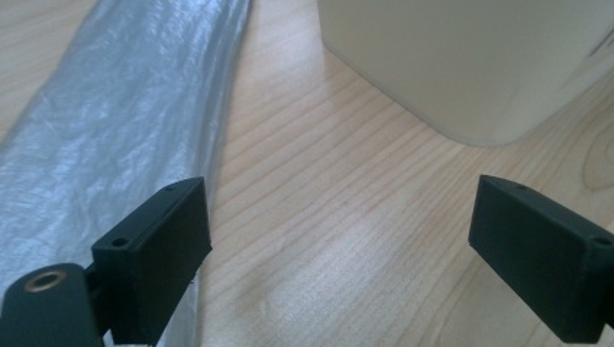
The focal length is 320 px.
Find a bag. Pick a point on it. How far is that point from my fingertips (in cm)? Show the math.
Where the fingertips would meet: at (334, 194), depth ≈ 11.4 cm
Bag: at (109, 109), depth ≈ 16.1 cm
Forward = object depth − fingertip depth = 16.1 − 11.4 = 4.7 cm
Right of the fingertips ≈ -11.2 cm
Down from the fingertips ≈ -4.1 cm
Total distance = √(forward² + right² + down²) = √(4.7² + (-11.2)² + (-4.1)²) = 12.8 cm
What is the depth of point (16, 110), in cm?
19.4
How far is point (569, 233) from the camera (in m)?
0.063
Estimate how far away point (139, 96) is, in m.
0.166
